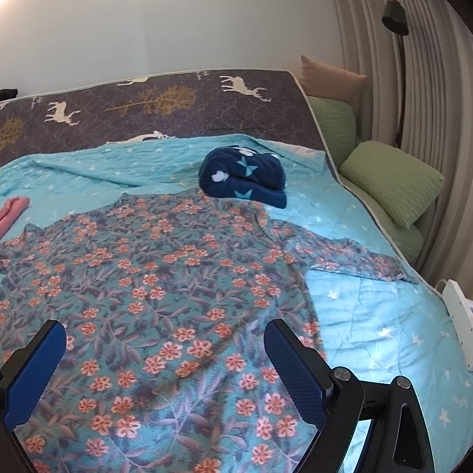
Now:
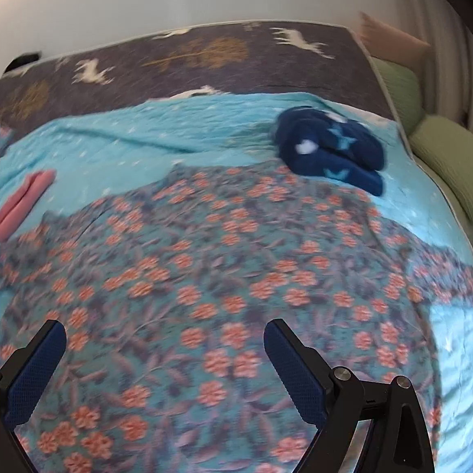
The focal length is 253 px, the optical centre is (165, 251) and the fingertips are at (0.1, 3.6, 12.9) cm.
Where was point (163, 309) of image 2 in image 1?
[108, 271]
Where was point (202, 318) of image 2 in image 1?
[131, 273]
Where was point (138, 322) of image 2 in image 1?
[93, 278]
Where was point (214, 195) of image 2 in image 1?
[147, 212]
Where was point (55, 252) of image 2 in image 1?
[36, 248]
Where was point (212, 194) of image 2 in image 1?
[146, 212]
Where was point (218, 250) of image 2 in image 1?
[146, 241]
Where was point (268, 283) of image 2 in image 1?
[174, 255]
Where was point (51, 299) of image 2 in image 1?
[35, 273]
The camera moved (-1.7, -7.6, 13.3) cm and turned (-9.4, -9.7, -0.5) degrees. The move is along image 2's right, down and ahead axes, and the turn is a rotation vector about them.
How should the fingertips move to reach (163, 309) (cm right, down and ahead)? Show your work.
Match in image 1: (108, 271)
Lens distortion: small
With the camera's turn undone = (108, 271) rotated by (9.4, 9.7, 0.5) degrees = (152, 229)
Shift in y = 229 - 309 = -80 px
Pixels from centre = 229 - 251 = -22 px
Depth = (focal length * move down - pixels from centre * move ahead) / shift = (253 * (-7.6) - (-22) * 13.3) / (-80) = (-1922.8 - (-292.6)) / (-80) = -1630.2 / (-80) = 20.4 cm
Right of the camera = (x - centre x) * depth / focal length = (163 - 165) * 20.4 / 253 = -0.2 cm
Down from the camera = (y - centre y) * depth / focal length = (309 - 251) * 20.4 / 253 = 4.7 cm
Offset = (right, down, depth) - fingertips = (-0.2, 4.7, 20.4) - (0.1, 3.6, 12.9) = (-0.3, 1.1, 7.5) cm
Between the fingers? no
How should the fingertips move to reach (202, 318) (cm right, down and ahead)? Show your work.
Match in image 1: (131, 273)
Lens distortion: small
With the camera's turn undone = (131, 273) rotated by (9.4, 9.7, 0.5) degrees = (174, 231)
Shift in y = 231 - 318 = -87 px
Pixels from centre = 231 - 251 = -20 px
Depth = (focal length * move down - pixels from centre * move ahead) / shift = (253 * (-7.6) - (-20) * 13.3) / (-87) = (-1922.8 - (-266)) / (-87) = -1656.8 / (-87) = 19.0 cm
Right of the camera ~ 2.9 cm
Down from the camera ~ 5.2 cm
Offset = (right, down, depth) - fingertips = (2.9, 5.2, 19.0) - (0.1, 3.6, 12.9) = (2.8, 1.6, 6.1) cm
Between the fingers? no
